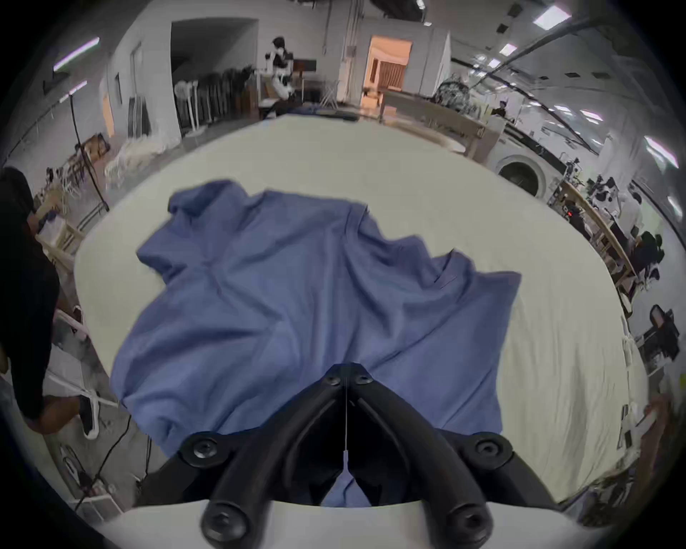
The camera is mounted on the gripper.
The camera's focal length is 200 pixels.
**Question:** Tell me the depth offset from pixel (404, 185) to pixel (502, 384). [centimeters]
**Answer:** -20.4

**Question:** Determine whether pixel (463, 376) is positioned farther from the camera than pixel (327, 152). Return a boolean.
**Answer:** false

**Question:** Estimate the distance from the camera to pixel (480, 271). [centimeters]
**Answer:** 27.6

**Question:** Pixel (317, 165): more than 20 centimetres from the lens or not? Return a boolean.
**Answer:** true

